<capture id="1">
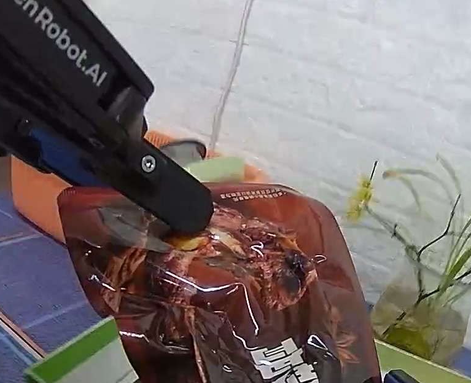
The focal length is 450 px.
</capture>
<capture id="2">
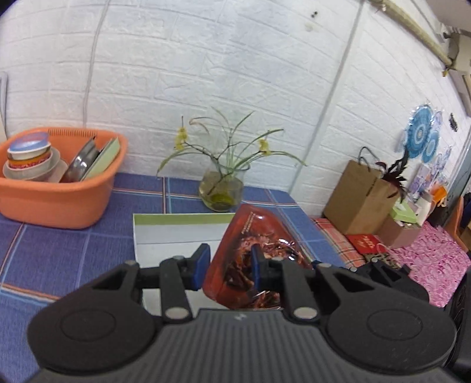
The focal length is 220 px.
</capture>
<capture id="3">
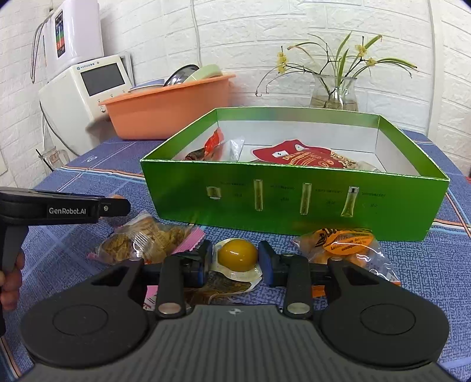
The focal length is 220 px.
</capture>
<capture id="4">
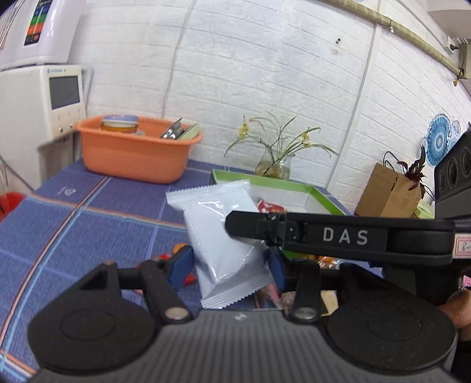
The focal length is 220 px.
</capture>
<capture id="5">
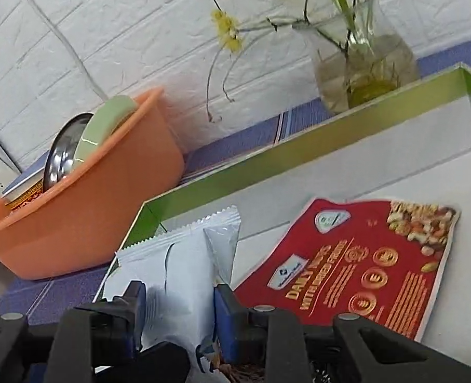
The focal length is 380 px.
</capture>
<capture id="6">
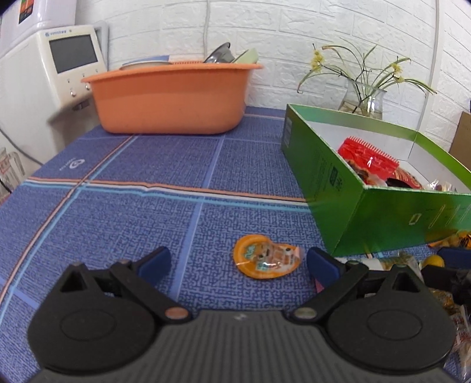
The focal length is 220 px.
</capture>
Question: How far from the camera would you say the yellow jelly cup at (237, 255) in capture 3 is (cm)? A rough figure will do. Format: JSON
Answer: {"result_cm": 12}

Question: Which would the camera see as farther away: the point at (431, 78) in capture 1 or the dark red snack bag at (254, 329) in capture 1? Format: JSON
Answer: {"result": "point at (431, 78) in capture 1"}

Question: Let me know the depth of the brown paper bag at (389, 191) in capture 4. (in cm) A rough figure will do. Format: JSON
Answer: {"result_cm": 75}

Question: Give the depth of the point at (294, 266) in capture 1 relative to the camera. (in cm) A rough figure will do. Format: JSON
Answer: {"result_cm": 14}

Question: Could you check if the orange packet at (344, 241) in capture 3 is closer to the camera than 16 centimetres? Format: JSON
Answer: {"result": true}

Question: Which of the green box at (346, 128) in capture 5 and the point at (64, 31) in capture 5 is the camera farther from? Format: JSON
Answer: {"result": "point at (64, 31) in capture 5"}

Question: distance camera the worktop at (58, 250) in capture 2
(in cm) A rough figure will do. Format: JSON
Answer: {"result_cm": 27}

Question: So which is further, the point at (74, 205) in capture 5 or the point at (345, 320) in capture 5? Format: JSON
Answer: {"result": "point at (74, 205) in capture 5"}

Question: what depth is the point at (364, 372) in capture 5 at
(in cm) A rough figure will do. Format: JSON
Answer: {"result_cm": 7}

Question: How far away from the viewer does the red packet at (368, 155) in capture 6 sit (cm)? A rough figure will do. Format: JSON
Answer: {"result_cm": 18}

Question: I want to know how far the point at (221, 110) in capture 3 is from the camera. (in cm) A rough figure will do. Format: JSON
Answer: {"result_cm": 35}

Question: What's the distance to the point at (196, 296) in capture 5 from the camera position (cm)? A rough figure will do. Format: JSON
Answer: {"result_cm": 13}

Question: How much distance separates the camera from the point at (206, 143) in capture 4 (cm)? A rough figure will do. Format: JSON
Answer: {"result_cm": 71}

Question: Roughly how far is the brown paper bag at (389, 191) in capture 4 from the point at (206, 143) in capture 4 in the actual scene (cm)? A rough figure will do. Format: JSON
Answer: {"result_cm": 73}

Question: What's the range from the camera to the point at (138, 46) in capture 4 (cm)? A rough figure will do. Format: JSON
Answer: {"result_cm": 52}

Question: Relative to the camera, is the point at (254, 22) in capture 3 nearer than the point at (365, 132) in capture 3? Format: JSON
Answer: {"result": false}

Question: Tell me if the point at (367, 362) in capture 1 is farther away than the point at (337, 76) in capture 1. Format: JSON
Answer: {"result": false}

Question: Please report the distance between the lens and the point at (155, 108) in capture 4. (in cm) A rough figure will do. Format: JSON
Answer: {"result_cm": 63}

